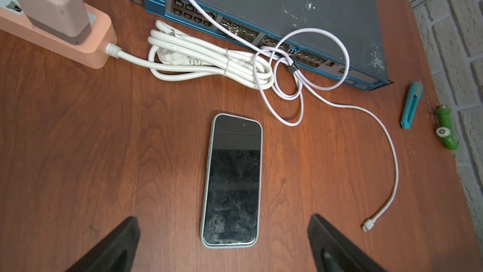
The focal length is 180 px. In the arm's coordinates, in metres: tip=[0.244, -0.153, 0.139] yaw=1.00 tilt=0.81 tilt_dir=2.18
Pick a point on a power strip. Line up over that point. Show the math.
Power strip: at (87, 55)
Spot straight below the gripper: (185, 194)
Error right in the picture ≈ -0.108 m
Error up in the picture ≈ 0.130 m
Picture right, in the arm's axes = (cos(yaw), sin(yaw)) = (cos(1.00), sin(1.00)) = (0.540, 0.841)
Picture up, in the arm's axes = (-sin(yaw), cos(yaw)) = (-0.841, 0.540)
Move = error right * picture right + error up * picture up = -0.108 * (0.540, 0.841) + 0.130 * (-0.841, 0.540) = (-0.168, -0.021) m
Target = tip + move = (0.244, -0.153) + (-0.168, -0.021) = (0.076, -0.174) m
Length of the move = sqrt((-0.168)^2 + (-0.021)^2) = 0.169 m
Lined up to begin with (within 0.02 m)? 0.169 >= 0.02, so no
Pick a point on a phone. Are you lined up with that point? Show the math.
Phone: at (230, 218)
Spot straight below the gripper: (185, 194)
Error right in the picture ≈ 0.054 m
Error up in the picture ≈ -0.026 m
Picture right, in the arm's axes = (cos(yaw), sin(yaw)) = (cos(1.00), sin(1.00)) = (0.540, 0.841)
Picture up, in the arm's axes = (-sin(yaw), cos(yaw)) = (-0.841, 0.540)
Move = error right * picture right + error up * picture up = 0.054 * (0.540, 0.841) + (-0.026) * (-0.841, 0.540) = (0.051, 0.031) m
Target = tip + move = (0.244, -0.153) + (0.051, 0.031) = (0.295, -0.122) m
Length of the move = sqrt(0.051^2 + 0.031^2) = 0.060 m
Lined up (within 0.02 m)? 0.060 >= 0.02, so no
